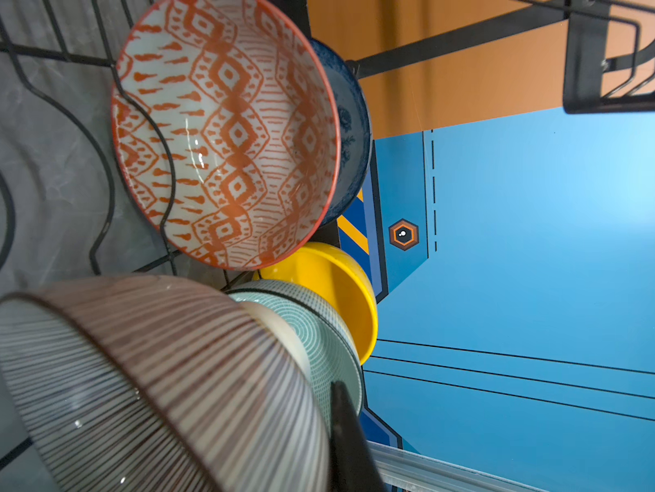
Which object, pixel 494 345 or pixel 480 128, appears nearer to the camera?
pixel 480 128

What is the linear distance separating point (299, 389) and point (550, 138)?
398 mm

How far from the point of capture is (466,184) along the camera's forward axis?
1.219ft

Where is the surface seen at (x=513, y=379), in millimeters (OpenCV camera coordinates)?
(288, 194, 446)

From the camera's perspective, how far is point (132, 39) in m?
0.118

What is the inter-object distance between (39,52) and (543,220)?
0.467 m

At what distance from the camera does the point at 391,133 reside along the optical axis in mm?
379

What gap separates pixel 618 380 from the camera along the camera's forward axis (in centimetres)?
39.2

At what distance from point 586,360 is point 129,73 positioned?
1.875 ft

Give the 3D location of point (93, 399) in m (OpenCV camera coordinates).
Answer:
(-0.088, 0.054, 0.101)

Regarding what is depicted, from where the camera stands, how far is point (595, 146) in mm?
314

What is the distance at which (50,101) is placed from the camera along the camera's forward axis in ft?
0.384

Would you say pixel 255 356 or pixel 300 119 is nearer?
pixel 255 356

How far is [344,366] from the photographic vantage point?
0.161m

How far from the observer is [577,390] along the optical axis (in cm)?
41.6

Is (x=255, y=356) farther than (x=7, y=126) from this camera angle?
No

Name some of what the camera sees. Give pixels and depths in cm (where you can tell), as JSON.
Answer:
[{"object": "orange bowl", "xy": [226, 132], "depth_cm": 16.8}, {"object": "ringed bowl", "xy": [317, 340], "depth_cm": 16.5}, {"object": "striped bowl", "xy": [155, 374]}]

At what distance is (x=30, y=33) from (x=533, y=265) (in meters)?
0.494
